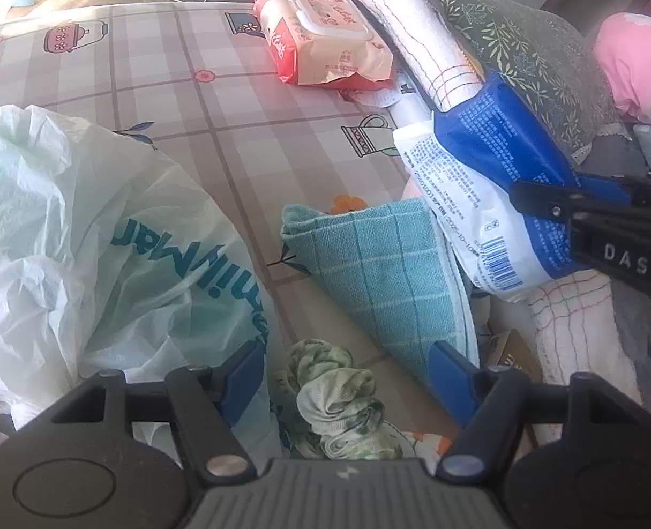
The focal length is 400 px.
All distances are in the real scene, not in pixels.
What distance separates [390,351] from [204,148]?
20.7cm

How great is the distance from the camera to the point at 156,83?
0.316 meters

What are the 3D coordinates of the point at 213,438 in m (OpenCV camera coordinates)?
(-0.022, 0.033, 0.070)

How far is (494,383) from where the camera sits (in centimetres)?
9.2

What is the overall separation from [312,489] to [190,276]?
11.9 cm

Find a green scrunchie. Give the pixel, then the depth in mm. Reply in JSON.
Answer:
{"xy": [337, 405], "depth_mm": 173}

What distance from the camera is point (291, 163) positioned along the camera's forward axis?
0.317 meters

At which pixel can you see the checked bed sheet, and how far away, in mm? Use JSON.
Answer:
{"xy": [182, 67], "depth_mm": 335}

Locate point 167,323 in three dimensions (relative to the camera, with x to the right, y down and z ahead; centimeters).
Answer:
(-5.8, 2.2, 13.9)

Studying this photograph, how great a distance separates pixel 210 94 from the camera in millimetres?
328

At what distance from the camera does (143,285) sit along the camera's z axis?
0.475 feet

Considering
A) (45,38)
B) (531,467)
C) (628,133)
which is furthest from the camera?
(628,133)

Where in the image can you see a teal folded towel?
(386, 276)

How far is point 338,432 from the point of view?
0.167 metres

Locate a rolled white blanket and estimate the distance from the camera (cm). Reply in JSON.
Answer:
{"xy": [407, 30], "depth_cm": 36.0}

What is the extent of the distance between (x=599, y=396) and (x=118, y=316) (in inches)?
6.10

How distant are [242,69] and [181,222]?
25.0 centimetres

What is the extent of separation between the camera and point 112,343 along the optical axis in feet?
0.421

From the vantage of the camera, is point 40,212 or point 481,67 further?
point 481,67

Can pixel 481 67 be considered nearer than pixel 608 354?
No

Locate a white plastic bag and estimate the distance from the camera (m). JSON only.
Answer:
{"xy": [75, 239], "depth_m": 0.124}

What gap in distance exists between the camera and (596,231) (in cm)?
11.2
